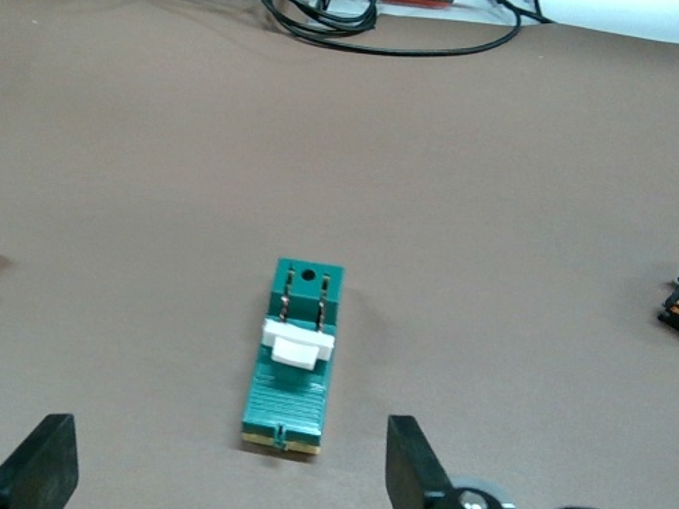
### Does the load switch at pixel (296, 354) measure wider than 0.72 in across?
yes

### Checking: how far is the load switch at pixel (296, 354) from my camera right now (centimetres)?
Approximately 28.2 cm.

